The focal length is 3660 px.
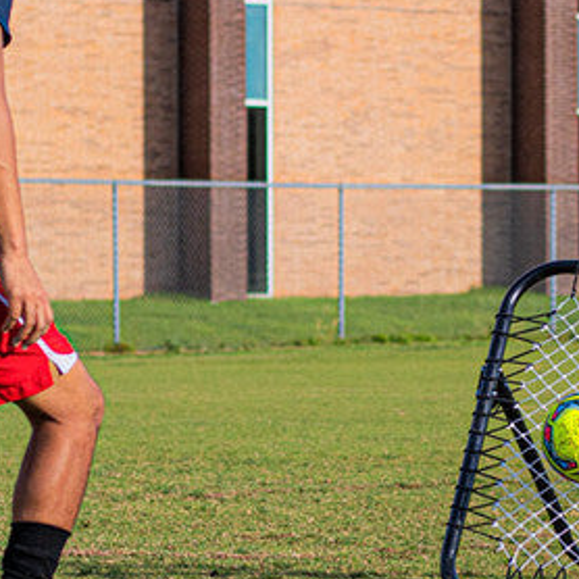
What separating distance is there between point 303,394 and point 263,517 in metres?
16.0

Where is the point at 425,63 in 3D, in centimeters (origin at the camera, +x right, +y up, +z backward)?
(257, 425, -6880)

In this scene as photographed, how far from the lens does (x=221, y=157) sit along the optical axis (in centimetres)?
6430

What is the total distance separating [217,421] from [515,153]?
4385cm

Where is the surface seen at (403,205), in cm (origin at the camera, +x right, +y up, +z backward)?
(208, 154, -6695)

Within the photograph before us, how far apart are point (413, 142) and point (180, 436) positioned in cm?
4379

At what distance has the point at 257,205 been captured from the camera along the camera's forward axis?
218ft

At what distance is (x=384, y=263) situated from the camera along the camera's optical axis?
66.9 meters

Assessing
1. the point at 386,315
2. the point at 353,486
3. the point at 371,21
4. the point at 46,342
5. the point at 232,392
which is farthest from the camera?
the point at 371,21

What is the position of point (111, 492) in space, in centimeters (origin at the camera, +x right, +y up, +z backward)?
(-93, -106, -1911)

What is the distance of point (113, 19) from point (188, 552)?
161ft

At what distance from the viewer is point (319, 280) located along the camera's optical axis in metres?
66.9

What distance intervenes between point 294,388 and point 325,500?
16.5 meters

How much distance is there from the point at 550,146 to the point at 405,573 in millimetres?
55789

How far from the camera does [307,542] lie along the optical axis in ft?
51.5

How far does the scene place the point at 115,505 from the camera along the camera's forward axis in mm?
18151

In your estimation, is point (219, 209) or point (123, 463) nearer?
point (123, 463)

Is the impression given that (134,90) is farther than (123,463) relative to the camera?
Yes

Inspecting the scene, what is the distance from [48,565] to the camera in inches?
368

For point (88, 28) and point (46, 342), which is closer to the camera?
point (46, 342)

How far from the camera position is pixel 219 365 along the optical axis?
4256 cm

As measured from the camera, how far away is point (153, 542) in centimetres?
1574

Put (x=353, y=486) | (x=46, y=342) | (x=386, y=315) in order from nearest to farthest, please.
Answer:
(x=46, y=342)
(x=353, y=486)
(x=386, y=315)
